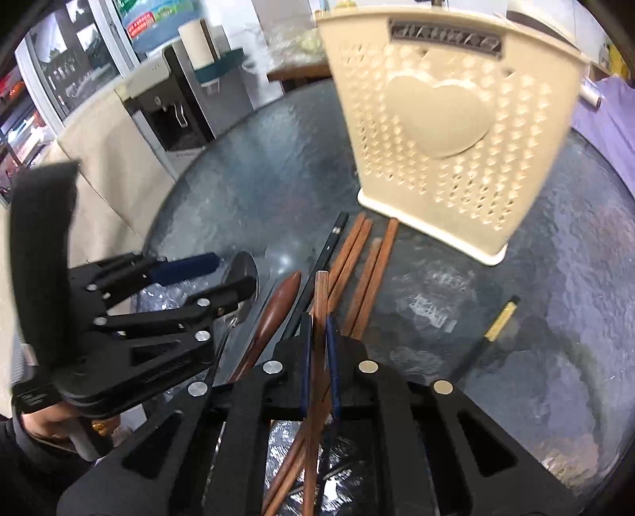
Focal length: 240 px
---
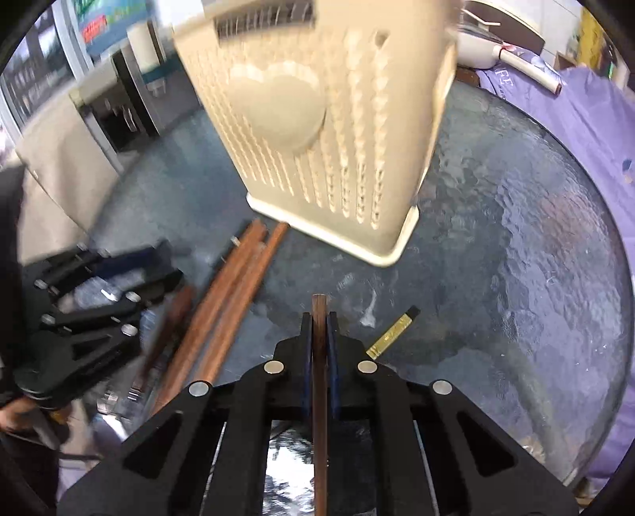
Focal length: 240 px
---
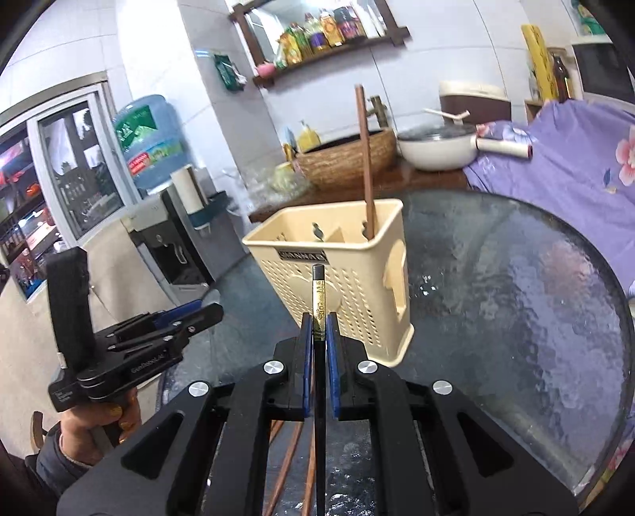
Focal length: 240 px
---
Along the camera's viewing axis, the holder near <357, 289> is 18.2 centimetres out.
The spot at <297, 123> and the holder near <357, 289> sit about 115.3 centimetres from each other.
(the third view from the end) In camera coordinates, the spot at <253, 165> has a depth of 28.9 centimetres.
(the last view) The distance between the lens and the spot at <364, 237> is 23.1 centimetres.
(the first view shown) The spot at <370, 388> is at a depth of 6.9 centimetres.
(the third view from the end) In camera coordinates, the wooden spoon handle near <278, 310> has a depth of 15.6 centimetres.
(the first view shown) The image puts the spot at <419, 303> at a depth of 14.9 centimetres.
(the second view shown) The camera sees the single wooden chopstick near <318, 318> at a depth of 11.5 centimetres.
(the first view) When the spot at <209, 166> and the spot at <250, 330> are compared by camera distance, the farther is the spot at <209, 166>.
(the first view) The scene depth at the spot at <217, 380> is 14.9 centimetres.
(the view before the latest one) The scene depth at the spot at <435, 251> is 16.1 centimetres.
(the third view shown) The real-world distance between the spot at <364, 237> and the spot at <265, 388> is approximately 18.5 centimetres.
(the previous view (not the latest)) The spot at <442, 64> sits 5.1 centimetres from the camera.
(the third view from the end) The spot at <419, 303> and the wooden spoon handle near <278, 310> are 9.3 centimetres apart.
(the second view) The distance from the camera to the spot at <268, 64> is 7.4 centimetres.
